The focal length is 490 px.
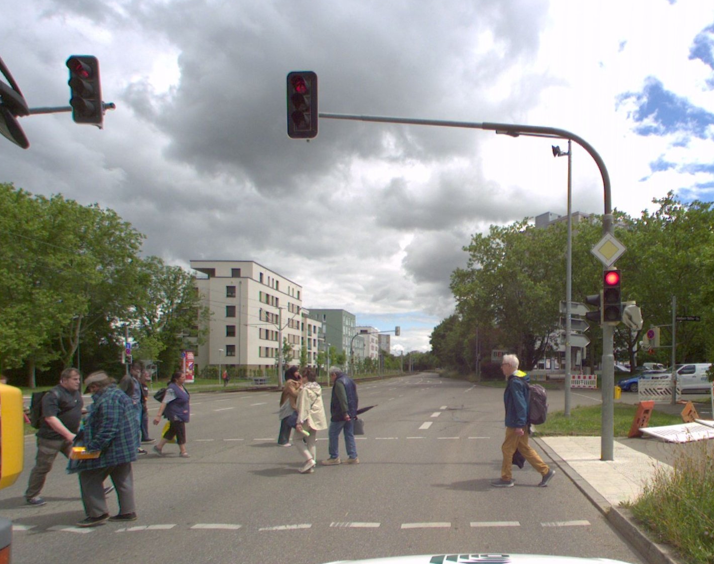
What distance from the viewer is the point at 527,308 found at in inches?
1562

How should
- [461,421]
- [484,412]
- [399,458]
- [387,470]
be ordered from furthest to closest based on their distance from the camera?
[484,412] > [461,421] > [399,458] > [387,470]

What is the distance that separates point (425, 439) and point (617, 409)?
817 cm

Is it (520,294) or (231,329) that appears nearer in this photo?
(520,294)

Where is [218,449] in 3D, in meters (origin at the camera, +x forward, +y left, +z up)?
(10.10, 2.69, -3.31)

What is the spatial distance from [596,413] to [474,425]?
3.97 metres

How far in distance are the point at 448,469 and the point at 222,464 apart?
12.6ft

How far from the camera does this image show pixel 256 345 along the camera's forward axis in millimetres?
79396

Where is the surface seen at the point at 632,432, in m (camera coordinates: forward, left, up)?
(9.22, -5.91, -3.12)

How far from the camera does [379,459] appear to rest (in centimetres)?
814

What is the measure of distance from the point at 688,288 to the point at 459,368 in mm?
47816

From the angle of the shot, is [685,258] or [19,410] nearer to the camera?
[19,410]

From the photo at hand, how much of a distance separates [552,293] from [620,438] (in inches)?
1361

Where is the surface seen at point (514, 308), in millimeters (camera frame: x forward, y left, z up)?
(43381, -14568, -2254)

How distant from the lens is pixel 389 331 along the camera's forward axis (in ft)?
175

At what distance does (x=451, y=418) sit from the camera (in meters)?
14.2

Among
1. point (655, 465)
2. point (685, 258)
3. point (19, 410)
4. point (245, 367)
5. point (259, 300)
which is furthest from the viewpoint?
point (259, 300)

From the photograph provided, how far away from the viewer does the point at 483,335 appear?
187ft

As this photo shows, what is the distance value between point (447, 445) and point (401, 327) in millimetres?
44572

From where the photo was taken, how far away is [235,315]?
3040 inches

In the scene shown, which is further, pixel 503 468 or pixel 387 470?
pixel 387 470

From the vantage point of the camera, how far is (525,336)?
168 ft

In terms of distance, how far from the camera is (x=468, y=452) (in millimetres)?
8460
